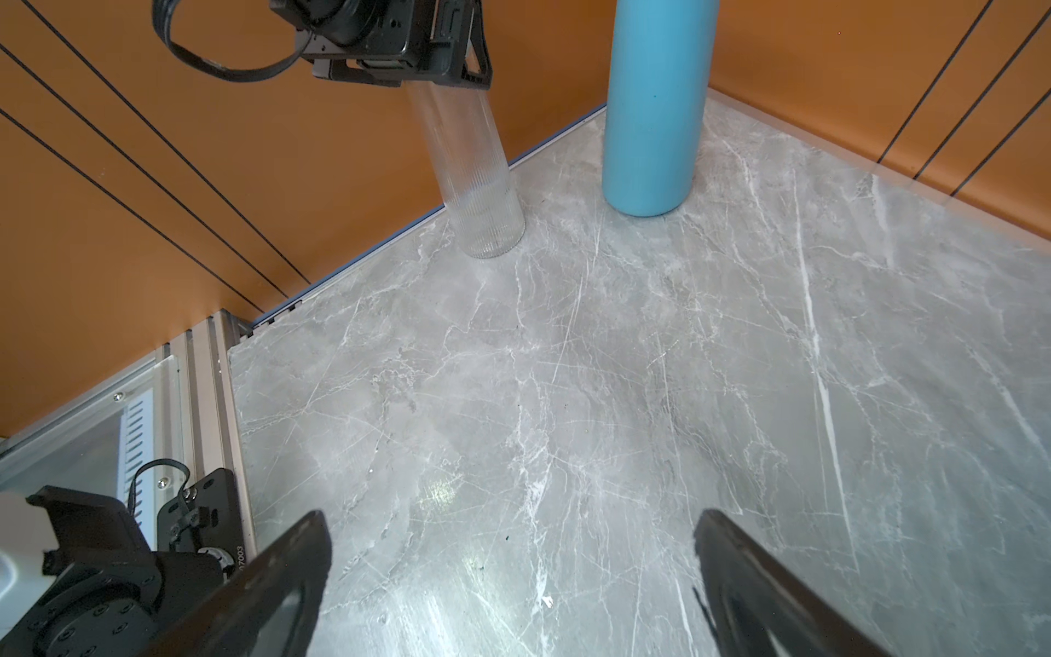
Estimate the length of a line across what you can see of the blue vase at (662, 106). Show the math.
True span ≈ 8.6 cm
Edges: (607, 101), (703, 111)
Span in the image = √((703 − 607)² + (111 − 101)²) = 97 px
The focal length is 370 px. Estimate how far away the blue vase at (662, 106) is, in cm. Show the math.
Depth = focal length × true span ÷ span in the image = 370 × 8.6 ÷ 97 = 32.8 cm
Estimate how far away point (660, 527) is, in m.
0.275
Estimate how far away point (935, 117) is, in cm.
36.9
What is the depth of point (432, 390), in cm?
36.9
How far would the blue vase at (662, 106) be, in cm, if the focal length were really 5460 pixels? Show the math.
Depth = focal length × true span ÷ span in the image = 5460 × 8.6 ÷ 97 = 484.1 cm
